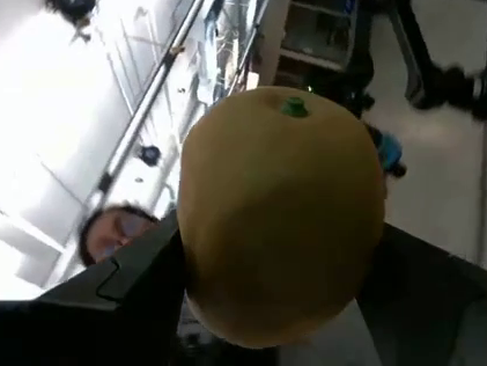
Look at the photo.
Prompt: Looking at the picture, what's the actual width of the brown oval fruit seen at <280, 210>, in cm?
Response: roughly 4.5 cm

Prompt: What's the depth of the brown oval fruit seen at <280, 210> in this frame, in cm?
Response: It's about 7.7 cm away.

